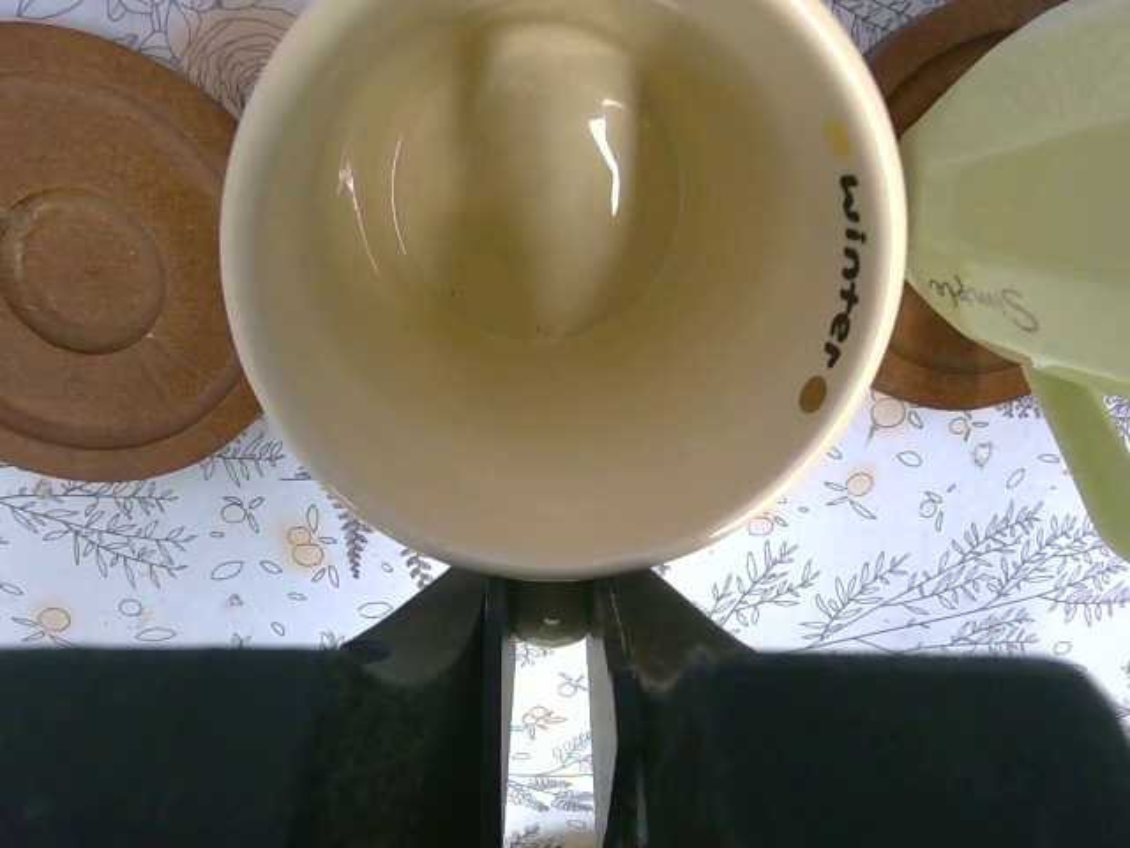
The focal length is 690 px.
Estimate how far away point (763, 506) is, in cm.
8.6
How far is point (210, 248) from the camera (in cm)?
17.0
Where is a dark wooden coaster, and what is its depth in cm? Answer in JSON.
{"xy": [124, 387], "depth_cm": 17.8}
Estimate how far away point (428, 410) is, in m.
0.110
